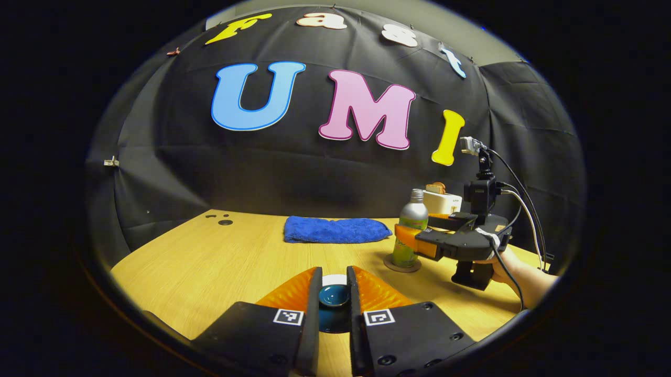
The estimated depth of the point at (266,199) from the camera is 0.59 metres.
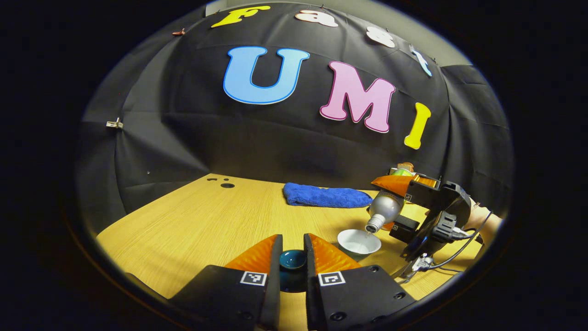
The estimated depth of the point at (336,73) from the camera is 0.48 metres.
